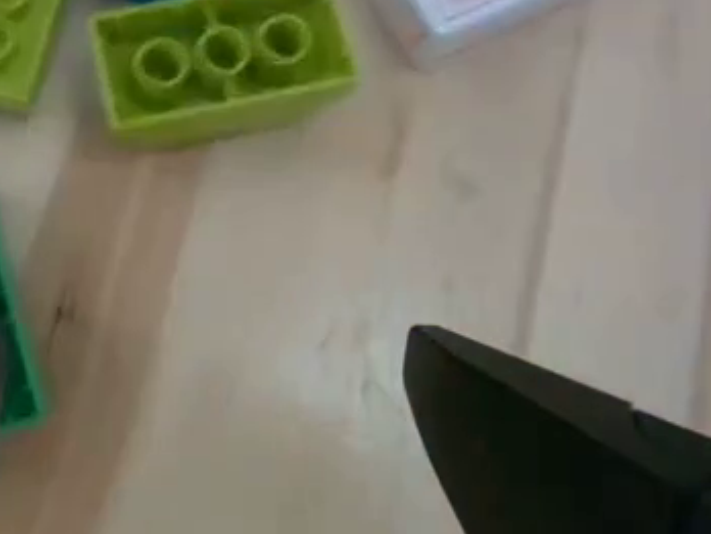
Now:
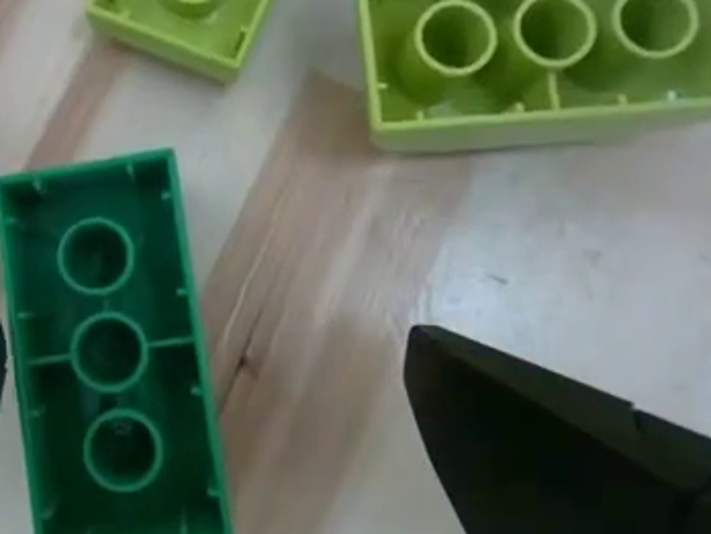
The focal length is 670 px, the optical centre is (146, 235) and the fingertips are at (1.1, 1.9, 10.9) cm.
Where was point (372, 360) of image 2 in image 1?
[154, 294]
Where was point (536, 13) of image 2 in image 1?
[215, 41]
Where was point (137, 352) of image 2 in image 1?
out of view
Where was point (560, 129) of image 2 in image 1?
[240, 115]
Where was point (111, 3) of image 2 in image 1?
out of view
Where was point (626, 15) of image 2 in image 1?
[269, 37]
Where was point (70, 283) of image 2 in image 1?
out of view
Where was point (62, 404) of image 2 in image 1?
out of view
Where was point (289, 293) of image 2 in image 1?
[88, 258]
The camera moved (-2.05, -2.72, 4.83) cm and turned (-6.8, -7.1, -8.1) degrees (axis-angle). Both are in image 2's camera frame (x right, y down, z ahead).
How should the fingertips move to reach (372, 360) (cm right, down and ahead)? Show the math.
Same point in image 1: (154, 294)
Lens distortion: small
With the camera's turn undone = (154, 294) rotated by (6.8, 7.1, 8.1) degrees = (234, 221)
Disparity in y = 221 - 360 = -139 px
Pixels from centre = 221 - 235 = -14 px
Depth = (focal length × move down - pixels from centre × move ahead) / disparity = (670 × (-2.72) - (-14) × 4.83) / (-139) = (-1822.4 - (-67.62)) / (-139) = -1754.78 / (-139) = 12.6 cm
Right of the camera = (x - centre x) × depth / focal length = (372 - 146) × 12.6 / 670 = 4.3 cm
Down from the camera = (y - centre y) × depth / focal length = (360 - 235) × 12.6 / 670 = 2.4 cm
From the fingertips = (right, down, depth) - fingertips = (4.3, 2.4, 12.6) - (1.1, 1.9, 10.9) = (3.2, 0.5, 1.7) cm
Is that point where the fingertips would close? maybe
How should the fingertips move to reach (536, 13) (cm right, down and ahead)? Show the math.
Same point in image 1: (215, 41)
Lens distortion: small
With the camera's turn undone = (215, 41) rotated by (6.8, 7.1, 8.1) degrees = (340, -36)
Disparity in x = 340 - 536 = -196 px
Pixels from centre = 340 - 146 = 194 px
Depth = (focal length × move right - pixels from centre × move ahead) / disparity = (670 × (-2.05) - 194 × 4.83) / (-196) = (-1373.5 - 937.02) / (-196) = -2310.52 / (-196) = 11.8 cm
Right of the camera = (x - centre x) × depth / focal length = (536 - 146) × 11.8 / 670 = 6.9 cm
Down from the camera = (y - centre y) × depth / focal length = (13 - 235) × 11.8 / 670 = -3.9 cm
From the fingertips = (right, down, depth) - fingertips = (6.9, -3.9, 11.8) - (1.1, 1.9, 10.9) = (5.8, -5.8, 0.9) cm
Is that point where the fingertips would close? no
